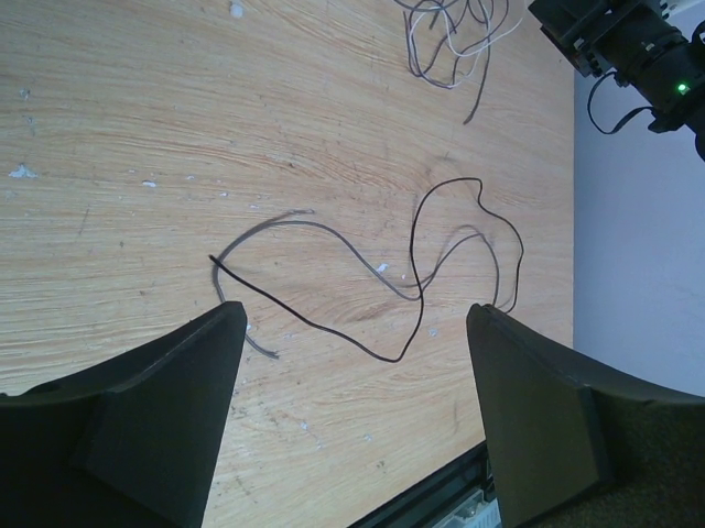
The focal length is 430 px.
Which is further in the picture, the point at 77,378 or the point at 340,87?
the point at 340,87

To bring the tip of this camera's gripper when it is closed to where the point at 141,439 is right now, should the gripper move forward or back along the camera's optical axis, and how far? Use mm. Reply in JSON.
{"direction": "back", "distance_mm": 70}

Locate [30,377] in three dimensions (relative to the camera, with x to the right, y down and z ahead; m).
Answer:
(-0.179, 0.063, 0.236)

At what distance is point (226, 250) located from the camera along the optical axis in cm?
31.7

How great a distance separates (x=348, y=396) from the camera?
0.408 metres

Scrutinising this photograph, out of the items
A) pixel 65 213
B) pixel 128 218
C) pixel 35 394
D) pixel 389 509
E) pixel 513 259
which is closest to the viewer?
pixel 35 394

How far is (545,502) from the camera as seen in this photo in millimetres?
86

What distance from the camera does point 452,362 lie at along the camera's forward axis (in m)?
0.527

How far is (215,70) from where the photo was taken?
308 mm

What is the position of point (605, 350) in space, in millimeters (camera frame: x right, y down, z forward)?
(493, 167, 835)

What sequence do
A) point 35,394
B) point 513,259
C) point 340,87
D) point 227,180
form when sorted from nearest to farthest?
point 35,394
point 227,180
point 340,87
point 513,259

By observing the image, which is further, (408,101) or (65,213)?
(408,101)

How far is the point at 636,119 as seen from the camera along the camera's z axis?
775 mm

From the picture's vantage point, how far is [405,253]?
0.462 meters

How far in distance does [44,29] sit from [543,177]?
66.6 centimetres

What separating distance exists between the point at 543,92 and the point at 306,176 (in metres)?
0.514

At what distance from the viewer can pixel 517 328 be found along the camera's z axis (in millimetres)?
113

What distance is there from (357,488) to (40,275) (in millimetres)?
333

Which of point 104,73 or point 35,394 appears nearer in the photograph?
point 35,394

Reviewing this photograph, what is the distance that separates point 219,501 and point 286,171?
25.9 centimetres

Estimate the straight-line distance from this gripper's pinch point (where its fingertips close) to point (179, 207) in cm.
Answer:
19.0

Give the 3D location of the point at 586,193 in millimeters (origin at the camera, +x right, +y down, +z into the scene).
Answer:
(459, -142, 842)

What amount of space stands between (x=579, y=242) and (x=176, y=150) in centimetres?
80.5

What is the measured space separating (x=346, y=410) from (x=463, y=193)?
0.978 ft

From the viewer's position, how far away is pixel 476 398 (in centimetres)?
57.1

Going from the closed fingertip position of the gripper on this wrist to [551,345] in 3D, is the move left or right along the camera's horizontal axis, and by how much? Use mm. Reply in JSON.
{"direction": "right", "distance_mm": 53}

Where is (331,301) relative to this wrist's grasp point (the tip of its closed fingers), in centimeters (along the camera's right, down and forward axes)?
(-1.4, 1.5, 24.0)
